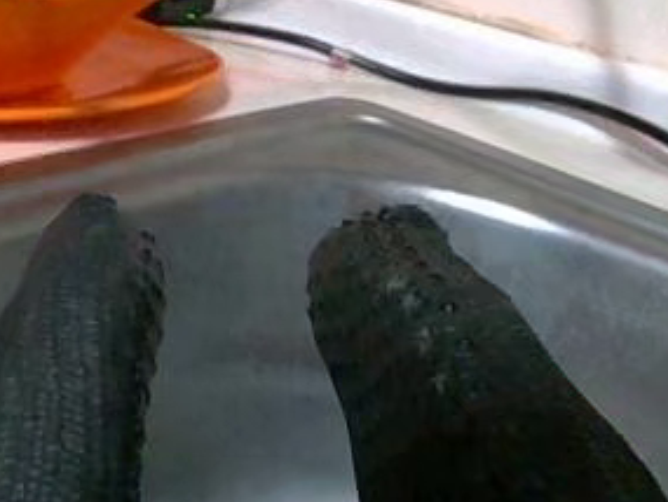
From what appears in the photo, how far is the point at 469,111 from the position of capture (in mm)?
449

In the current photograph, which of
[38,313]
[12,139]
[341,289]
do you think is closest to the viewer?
[38,313]

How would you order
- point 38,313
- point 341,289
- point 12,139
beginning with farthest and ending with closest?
point 12,139 > point 341,289 > point 38,313

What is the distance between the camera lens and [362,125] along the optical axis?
396mm

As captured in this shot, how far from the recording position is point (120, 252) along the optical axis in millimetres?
90

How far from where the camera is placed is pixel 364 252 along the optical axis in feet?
0.311

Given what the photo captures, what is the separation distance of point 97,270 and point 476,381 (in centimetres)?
3.4

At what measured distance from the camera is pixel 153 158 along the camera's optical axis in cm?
33.2

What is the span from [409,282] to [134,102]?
0.897ft

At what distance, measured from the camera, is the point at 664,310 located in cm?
33.8

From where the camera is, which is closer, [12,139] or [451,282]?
[451,282]

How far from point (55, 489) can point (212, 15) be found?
19.89 inches

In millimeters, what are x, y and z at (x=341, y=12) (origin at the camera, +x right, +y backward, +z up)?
(3, -504, 127)

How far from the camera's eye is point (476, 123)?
43.3 centimetres

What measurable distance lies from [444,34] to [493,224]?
6.11 inches

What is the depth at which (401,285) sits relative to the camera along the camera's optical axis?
0.284 ft

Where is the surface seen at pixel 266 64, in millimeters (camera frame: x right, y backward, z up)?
(-35, -465, 92)

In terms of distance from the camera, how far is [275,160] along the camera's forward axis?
0.355m

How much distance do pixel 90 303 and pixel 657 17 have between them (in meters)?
0.397

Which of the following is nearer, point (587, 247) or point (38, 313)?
point (38, 313)

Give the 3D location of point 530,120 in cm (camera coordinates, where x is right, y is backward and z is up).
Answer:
(8.8, -44.6, 6.0)
